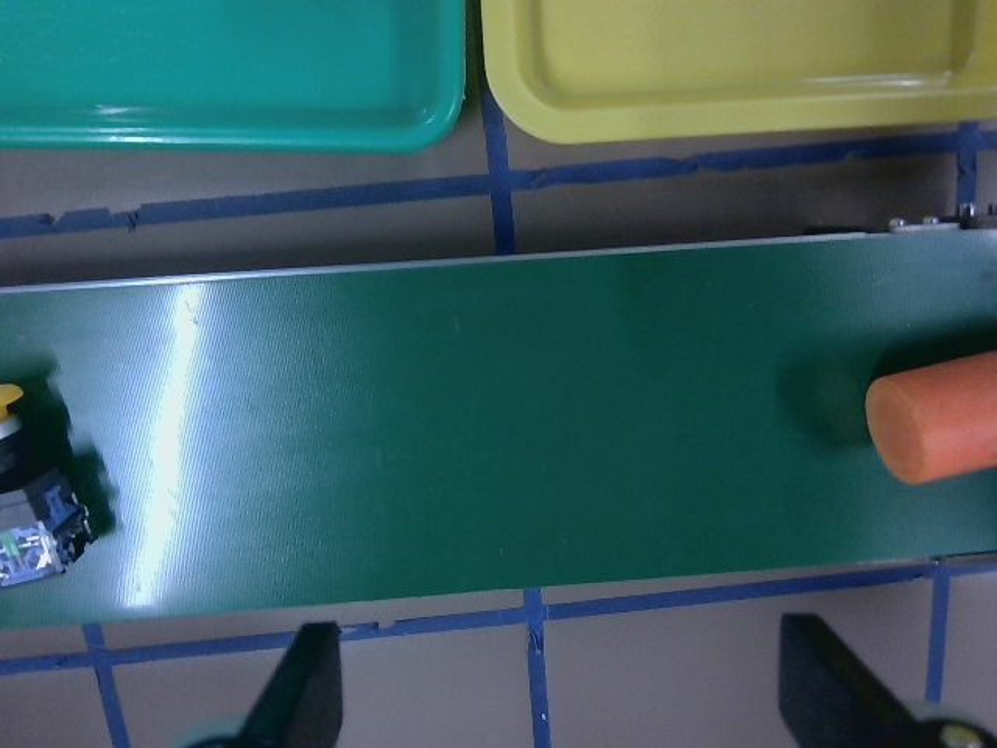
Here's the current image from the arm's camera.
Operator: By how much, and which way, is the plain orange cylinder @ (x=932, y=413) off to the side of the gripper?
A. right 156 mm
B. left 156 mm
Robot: A
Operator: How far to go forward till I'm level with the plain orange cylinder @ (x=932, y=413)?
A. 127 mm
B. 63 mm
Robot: A
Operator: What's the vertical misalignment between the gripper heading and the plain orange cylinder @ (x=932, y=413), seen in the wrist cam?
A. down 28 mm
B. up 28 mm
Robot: B
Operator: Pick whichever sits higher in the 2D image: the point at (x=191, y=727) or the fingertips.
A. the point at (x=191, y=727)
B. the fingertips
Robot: B
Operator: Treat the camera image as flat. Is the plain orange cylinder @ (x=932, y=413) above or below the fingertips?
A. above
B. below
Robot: A
